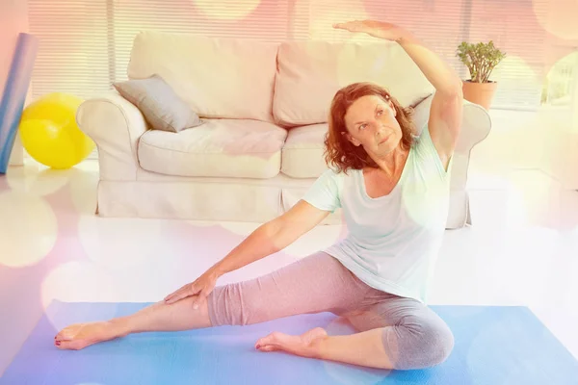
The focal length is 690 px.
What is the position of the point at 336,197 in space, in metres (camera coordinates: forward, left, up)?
(1.99, -0.14, -0.02)

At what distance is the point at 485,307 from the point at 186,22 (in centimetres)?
342

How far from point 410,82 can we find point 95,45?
2438 mm

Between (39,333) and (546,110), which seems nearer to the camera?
(39,333)

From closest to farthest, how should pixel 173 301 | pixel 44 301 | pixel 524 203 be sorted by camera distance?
pixel 173 301
pixel 44 301
pixel 524 203

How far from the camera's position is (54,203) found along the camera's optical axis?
3.66 metres

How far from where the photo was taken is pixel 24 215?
3.44 m

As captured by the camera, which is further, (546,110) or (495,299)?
(546,110)

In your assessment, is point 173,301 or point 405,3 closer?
point 173,301

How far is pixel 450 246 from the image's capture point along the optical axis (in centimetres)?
312

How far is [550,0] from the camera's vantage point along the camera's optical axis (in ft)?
17.0

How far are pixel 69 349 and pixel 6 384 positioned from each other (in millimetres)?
215

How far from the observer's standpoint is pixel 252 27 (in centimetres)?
508

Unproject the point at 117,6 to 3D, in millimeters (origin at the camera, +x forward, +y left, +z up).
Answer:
(4938, 1239, 1343)

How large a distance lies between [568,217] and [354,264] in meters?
2.06

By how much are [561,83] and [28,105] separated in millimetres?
3391

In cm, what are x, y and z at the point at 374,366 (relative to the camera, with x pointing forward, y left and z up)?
(189, -24, -48)

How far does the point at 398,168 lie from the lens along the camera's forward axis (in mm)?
1939

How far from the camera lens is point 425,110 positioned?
11.5 ft

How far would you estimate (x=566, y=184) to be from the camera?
165 inches

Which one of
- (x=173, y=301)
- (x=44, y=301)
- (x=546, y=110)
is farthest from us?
(x=546, y=110)

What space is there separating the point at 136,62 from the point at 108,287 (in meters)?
1.77

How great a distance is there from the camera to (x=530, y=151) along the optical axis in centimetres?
488
